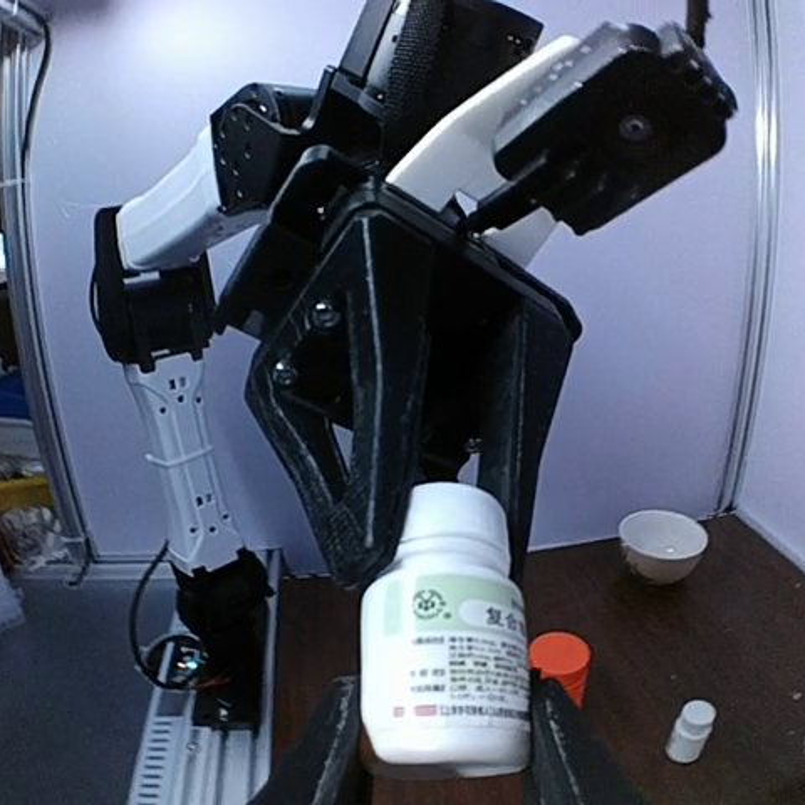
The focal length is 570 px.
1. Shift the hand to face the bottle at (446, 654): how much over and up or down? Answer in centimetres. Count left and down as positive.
(0.0, -2.0)
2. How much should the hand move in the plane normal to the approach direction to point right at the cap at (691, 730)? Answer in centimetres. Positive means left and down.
(-21.7, 33.6)
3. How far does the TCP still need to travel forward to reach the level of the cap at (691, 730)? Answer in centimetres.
19.1
